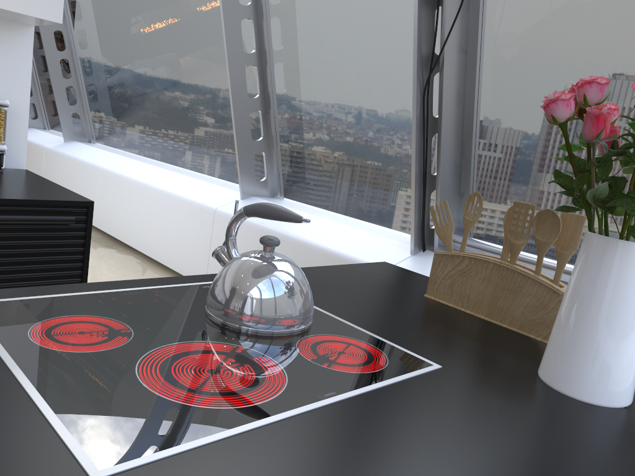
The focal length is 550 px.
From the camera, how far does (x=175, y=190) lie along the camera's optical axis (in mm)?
4282

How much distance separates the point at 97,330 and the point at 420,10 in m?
2.11

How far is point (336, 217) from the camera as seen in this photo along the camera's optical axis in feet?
11.9

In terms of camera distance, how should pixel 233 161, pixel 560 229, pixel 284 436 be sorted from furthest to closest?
pixel 233 161, pixel 560 229, pixel 284 436

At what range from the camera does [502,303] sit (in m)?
1.33

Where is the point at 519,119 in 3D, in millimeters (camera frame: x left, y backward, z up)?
(-945, -2567, 552)

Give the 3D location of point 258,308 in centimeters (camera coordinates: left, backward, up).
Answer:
(11, -102, -13)

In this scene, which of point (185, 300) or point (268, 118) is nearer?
point (185, 300)

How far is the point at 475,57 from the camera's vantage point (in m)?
2.61

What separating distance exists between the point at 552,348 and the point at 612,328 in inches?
4.5

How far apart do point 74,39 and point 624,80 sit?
571 cm

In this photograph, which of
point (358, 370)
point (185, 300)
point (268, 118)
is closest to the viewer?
point (358, 370)

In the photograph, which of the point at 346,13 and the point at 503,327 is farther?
the point at 346,13

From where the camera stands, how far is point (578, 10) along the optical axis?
225 centimetres

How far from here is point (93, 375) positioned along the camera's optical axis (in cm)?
76

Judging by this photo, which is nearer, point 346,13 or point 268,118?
point 346,13

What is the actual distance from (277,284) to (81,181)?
5.04m

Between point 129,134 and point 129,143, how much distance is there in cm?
10

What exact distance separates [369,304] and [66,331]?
2.27 ft

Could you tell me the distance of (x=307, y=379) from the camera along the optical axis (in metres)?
0.86

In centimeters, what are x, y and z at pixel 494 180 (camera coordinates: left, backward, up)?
(-89, -276, 29)

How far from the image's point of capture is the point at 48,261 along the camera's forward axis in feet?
6.70

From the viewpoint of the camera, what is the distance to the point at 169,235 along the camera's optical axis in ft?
14.0
